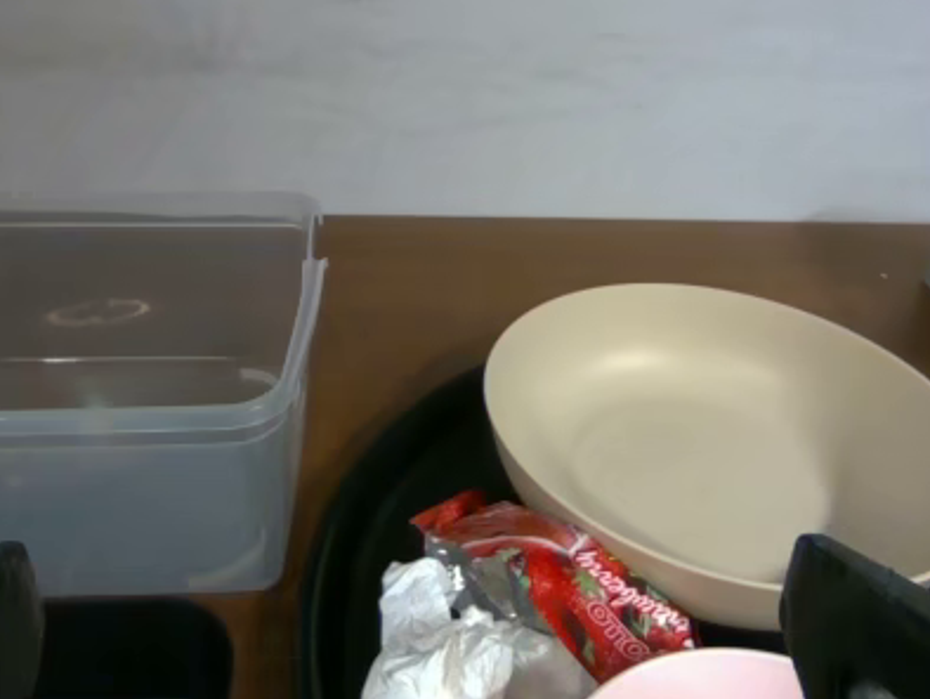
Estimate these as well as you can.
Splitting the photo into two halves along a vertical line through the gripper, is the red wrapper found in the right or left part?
Right
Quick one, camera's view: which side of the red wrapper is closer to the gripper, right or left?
Left
